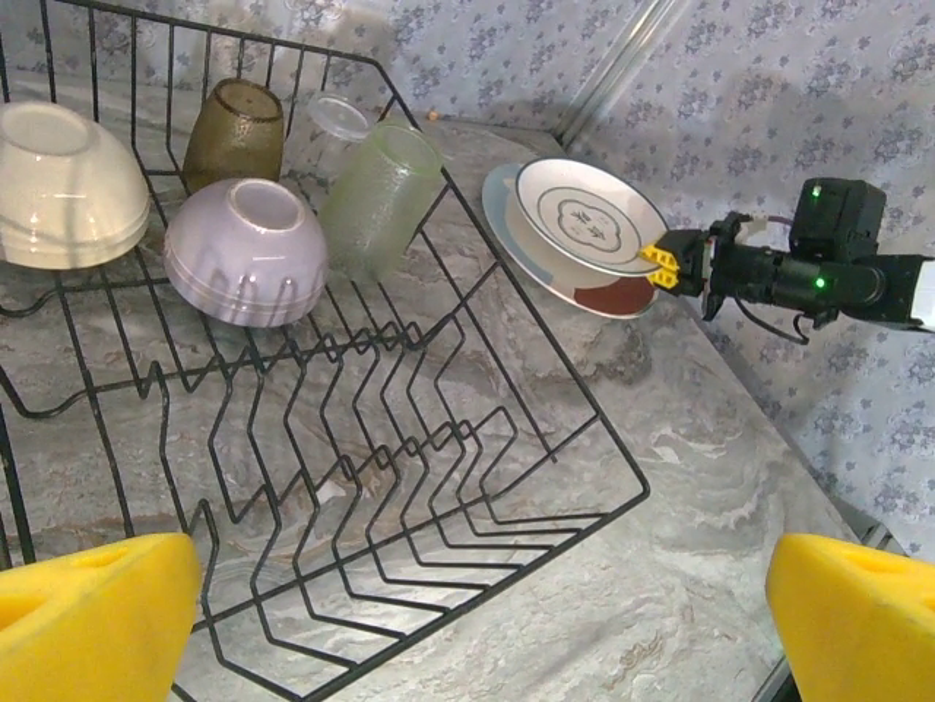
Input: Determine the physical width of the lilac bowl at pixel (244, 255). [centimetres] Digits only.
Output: 10.6
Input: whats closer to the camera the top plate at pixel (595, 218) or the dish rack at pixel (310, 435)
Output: dish rack
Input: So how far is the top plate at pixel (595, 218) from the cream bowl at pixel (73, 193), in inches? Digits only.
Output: 20.5
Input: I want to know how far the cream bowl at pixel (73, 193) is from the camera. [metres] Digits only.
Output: 0.340
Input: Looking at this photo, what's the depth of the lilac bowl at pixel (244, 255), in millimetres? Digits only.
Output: 371
